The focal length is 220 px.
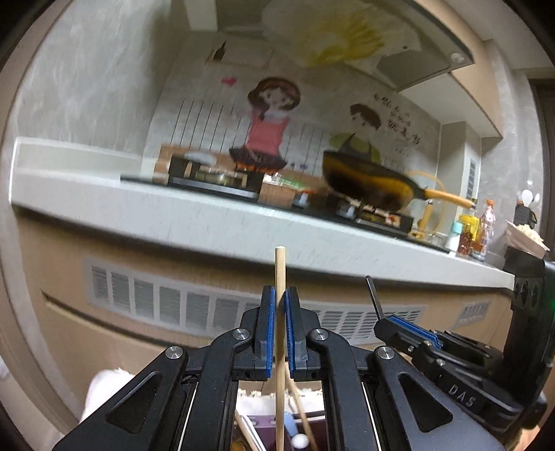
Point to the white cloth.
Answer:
(106, 386)

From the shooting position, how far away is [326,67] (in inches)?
28.83

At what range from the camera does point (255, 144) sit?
0.76m

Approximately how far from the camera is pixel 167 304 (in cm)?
23.7

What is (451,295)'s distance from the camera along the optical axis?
0.34 meters

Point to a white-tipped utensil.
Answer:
[299,441]

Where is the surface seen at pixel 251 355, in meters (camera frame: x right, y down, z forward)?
(-0.010, 0.048, 0.068)

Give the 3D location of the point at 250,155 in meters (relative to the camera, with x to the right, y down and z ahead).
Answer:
(-0.099, -0.260, 0.767)

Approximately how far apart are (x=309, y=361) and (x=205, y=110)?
0.85 metres

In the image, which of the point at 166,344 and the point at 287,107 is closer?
the point at 166,344

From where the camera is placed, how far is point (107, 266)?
213mm

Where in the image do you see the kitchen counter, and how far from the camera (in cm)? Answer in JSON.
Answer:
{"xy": [207, 225], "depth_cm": 20.5}

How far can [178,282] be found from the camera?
0.23 m

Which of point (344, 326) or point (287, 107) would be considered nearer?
point (344, 326)

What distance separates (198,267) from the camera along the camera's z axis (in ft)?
0.78

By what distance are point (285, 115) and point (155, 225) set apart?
0.72 metres

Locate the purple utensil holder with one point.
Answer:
(323, 423)

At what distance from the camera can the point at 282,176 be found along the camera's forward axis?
0.81 meters

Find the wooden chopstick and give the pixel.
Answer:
(279, 313)

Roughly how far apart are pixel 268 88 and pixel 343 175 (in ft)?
1.63

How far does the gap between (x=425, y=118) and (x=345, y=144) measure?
0.57 meters

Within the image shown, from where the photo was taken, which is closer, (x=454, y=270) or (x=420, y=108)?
(x=454, y=270)
